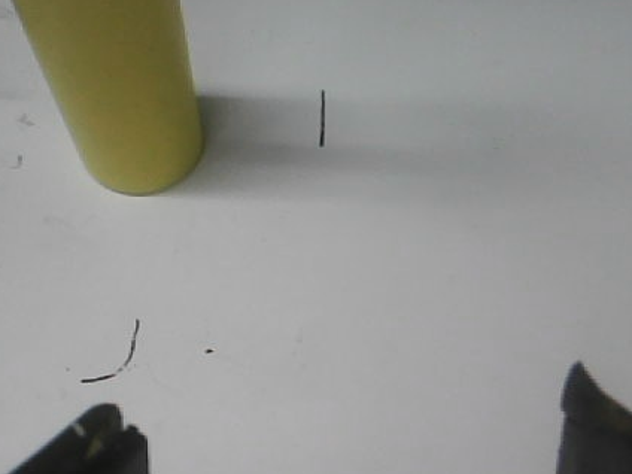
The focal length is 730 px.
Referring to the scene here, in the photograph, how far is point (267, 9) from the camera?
17.43 inches

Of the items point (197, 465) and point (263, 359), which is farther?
point (263, 359)

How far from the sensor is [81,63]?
29.0cm

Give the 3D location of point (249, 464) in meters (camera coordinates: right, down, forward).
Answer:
(-0.028, 0.098, 0.315)

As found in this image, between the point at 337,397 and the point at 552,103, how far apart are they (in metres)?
0.213

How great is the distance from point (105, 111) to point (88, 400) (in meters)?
0.126

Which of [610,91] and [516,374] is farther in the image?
[610,91]

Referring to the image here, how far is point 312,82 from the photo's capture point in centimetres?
41.8

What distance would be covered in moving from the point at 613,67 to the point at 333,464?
0.285m

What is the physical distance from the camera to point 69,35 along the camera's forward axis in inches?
10.90

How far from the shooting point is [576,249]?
0.372 m

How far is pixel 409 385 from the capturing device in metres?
0.334

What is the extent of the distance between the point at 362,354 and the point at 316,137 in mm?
125

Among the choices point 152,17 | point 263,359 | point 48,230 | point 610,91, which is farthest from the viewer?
point 610,91

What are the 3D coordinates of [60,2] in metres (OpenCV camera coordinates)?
(-0.089, -0.082, 0.263)

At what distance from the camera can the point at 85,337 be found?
0.339m

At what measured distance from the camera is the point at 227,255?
363 millimetres

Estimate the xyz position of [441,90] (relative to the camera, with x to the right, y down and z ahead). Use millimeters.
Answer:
(72, -84, 420)

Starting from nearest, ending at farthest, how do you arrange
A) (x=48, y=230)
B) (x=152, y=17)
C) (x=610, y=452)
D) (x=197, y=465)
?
(x=610, y=452)
(x=152, y=17)
(x=197, y=465)
(x=48, y=230)

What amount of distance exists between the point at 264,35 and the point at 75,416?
0.237 m

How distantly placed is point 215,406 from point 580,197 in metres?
0.218

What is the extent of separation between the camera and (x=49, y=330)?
1.116 ft

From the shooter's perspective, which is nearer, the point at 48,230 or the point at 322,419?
the point at 322,419
